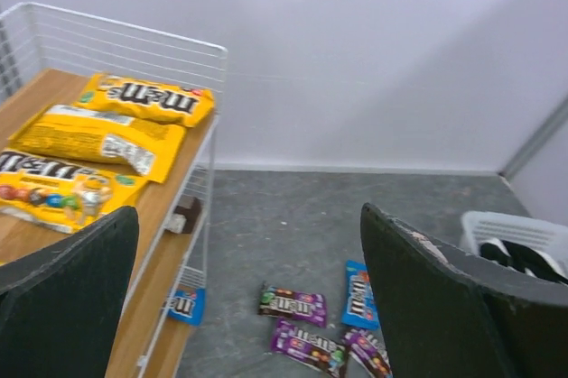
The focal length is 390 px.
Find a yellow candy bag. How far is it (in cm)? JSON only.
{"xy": [78, 133], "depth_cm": 31.0}
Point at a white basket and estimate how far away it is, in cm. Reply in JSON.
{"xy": [548, 237], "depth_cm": 80.4}
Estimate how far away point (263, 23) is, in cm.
69.8
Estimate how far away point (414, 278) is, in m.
0.10
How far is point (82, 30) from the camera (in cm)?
66.8
